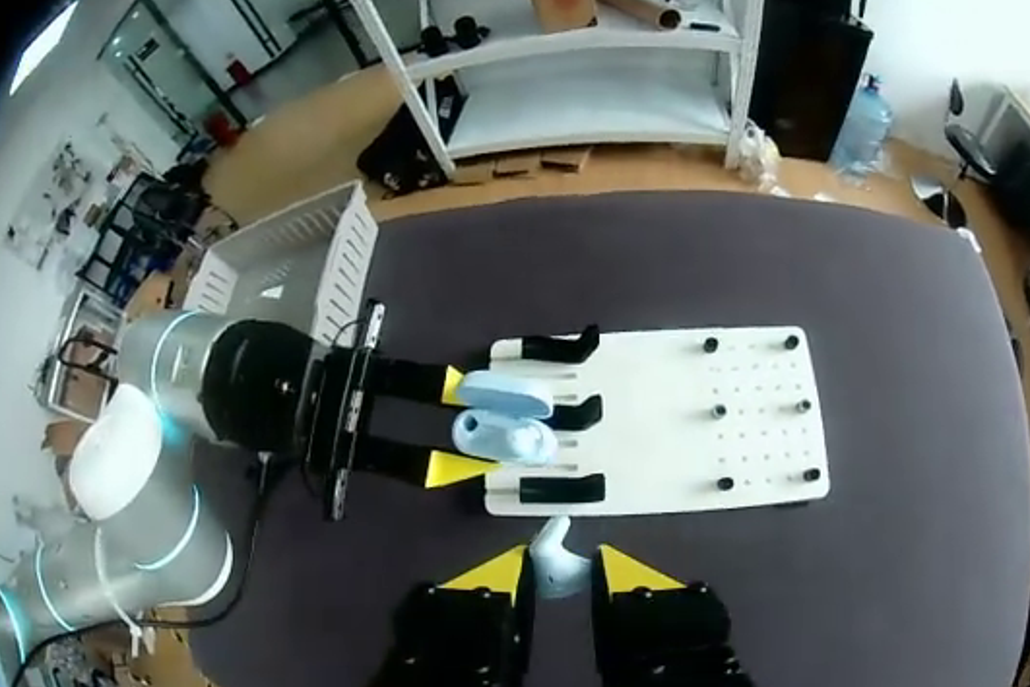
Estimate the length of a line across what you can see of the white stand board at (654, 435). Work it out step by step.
Physical span ≈ 15.6 cm
Edge pixels: (648, 333), (659, 513)
Apparent span = √((659 - 648)² + (513 - 333)²) = 180 px
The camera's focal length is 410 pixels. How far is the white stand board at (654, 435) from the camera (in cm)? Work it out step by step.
Distance from the camera = focal length × physical span / apparent span = 410 × 15.6 / 180 = 35.5 cm
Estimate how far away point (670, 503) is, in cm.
31.7
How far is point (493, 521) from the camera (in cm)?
33.6
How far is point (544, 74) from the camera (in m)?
1.417
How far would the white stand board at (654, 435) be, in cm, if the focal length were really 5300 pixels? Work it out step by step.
Distance from the camera = focal length × physical span / apparent span = 5300 × 15.6 / 180 = 459.3 cm
